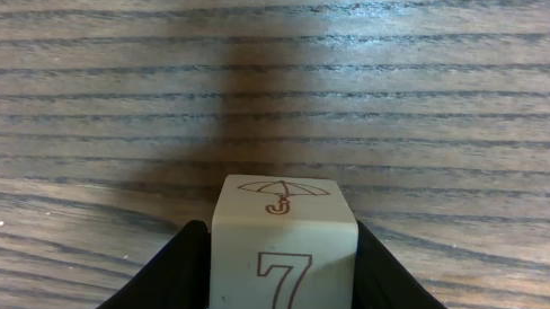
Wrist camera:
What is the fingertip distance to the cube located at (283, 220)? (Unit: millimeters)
About 22 millimeters.

